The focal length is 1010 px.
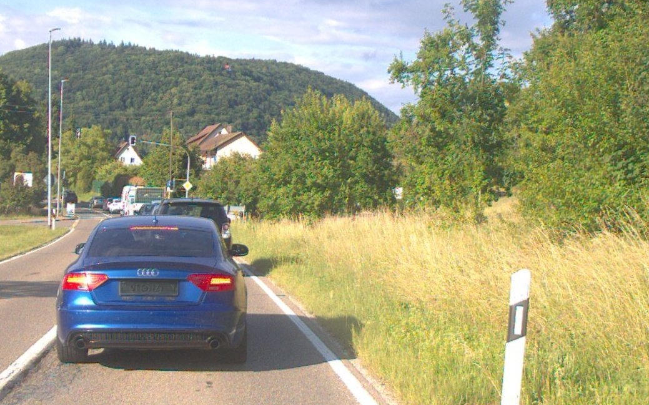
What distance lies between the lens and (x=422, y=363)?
8897 millimetres

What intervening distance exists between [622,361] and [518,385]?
1.98m

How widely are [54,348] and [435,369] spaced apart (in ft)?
13.9

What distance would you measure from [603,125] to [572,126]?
600 mm

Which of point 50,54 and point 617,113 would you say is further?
point 50,54

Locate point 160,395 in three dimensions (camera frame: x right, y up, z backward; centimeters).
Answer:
(-130, -147, -792)

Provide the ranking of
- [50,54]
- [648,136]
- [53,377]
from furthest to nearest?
[50,54]
[648,136]
[53,377]

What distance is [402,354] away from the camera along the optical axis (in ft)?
31.3

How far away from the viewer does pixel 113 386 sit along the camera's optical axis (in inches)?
328

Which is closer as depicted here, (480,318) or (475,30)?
(480,318)

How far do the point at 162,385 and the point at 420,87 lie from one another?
35.5 meters

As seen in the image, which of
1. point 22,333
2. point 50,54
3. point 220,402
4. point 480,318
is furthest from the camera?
point 50,54

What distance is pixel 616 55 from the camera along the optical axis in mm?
17972

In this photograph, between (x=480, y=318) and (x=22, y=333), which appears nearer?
(x=22, y=333)

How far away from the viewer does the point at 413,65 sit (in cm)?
4363

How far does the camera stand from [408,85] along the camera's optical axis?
144ft

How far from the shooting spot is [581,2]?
73.4ft

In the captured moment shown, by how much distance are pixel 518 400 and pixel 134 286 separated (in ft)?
11.6

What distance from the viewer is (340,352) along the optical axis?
10549mm

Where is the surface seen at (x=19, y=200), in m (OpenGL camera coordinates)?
(-23.77, 0.19, -77.01)

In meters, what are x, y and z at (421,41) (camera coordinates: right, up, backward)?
(4.18, 6.66, -44.16)

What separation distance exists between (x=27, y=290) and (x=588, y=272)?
1011 cm

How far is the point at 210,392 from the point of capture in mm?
8276
